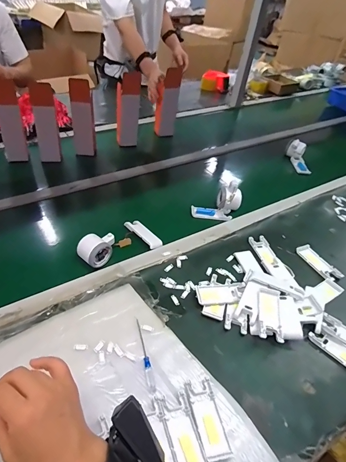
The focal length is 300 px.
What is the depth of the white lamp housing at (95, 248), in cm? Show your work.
Edges: (76, 250), (112, 250)
Physical span ~ 7.8 cm
Span in pixels = 112 - 76 = 36 px
Depth = focal length * physical span / span in pixels = 300 * 7.8 / 36 = 65.0 cm
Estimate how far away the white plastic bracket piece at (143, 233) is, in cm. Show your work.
Edges: (128, 221), (158, 247)
Physical span ~ 9.4 cm
Span in pixels = sqrt((158 - 128)**2 + (247 - 221)**2) = 40 px
Depth = focal length * physical span / span in pixels = 300 * 9.4 / 40 = 70.5 cm
